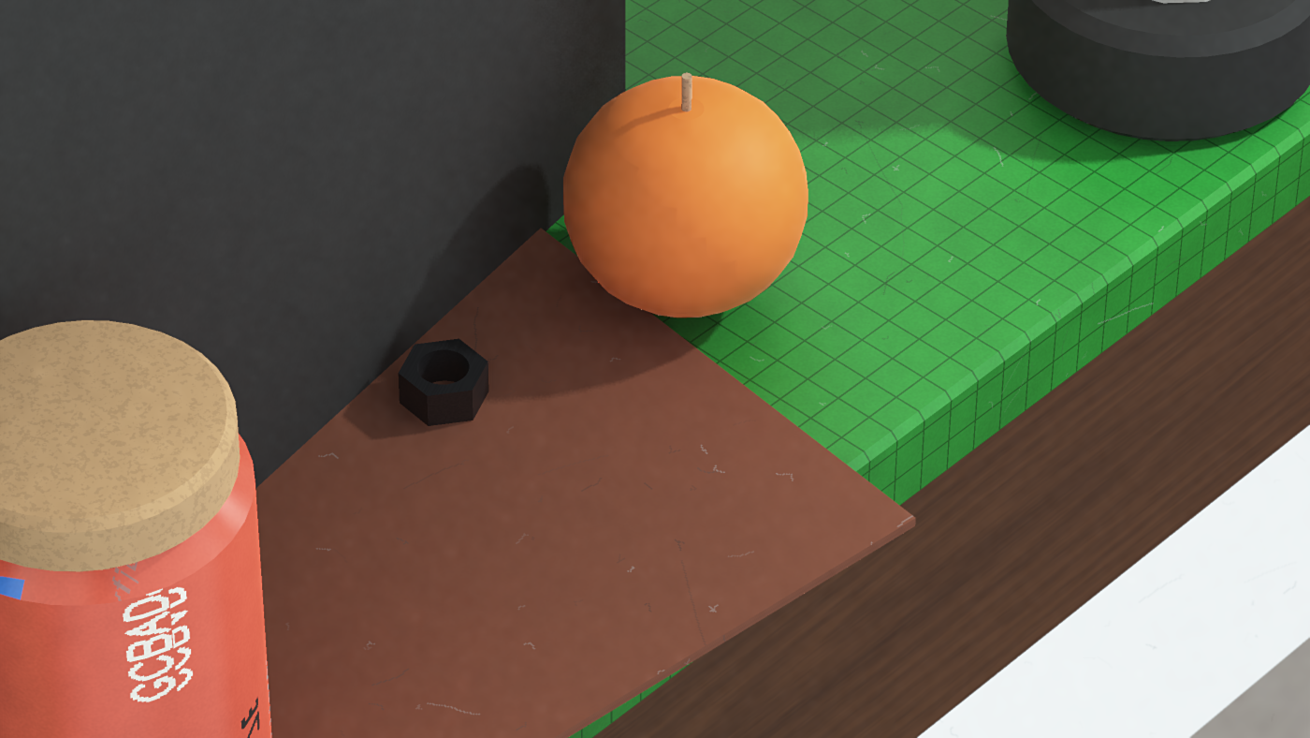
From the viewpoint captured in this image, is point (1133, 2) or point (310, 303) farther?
point (1133, 2)

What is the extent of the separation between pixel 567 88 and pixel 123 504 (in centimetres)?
26.7

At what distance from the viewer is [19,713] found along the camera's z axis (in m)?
1.040

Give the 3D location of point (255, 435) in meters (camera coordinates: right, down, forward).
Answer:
(-0.095, 0.016, 1.176)

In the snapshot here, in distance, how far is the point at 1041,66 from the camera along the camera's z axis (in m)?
1.292

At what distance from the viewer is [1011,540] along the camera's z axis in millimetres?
2371

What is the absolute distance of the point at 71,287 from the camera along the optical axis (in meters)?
1.080

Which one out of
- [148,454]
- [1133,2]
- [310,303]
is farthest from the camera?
[1133,2]

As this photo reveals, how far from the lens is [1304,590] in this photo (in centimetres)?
51.8

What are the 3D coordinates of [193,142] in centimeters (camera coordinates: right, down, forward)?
(-10.3, -5.0, 110.0)

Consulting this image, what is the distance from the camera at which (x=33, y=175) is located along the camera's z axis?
1.050 m

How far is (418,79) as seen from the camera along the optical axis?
1.175 meters

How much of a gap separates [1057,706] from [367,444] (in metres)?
0.702

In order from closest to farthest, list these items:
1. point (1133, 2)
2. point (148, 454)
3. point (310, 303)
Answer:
point (148, 454) < point (310, 303) < point (1133, 2)

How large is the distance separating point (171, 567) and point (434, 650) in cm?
13.7

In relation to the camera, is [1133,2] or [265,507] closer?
[265,507]

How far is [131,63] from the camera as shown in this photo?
1066mm

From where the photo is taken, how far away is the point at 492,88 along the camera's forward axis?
1208 millimetres

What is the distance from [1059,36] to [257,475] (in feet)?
0.814

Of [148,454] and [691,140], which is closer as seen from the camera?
[148,454]

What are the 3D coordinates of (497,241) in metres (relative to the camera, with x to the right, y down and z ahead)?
(-0.040, -0.032, 1.241)

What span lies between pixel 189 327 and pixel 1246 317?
1.422 m

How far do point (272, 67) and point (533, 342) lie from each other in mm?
138
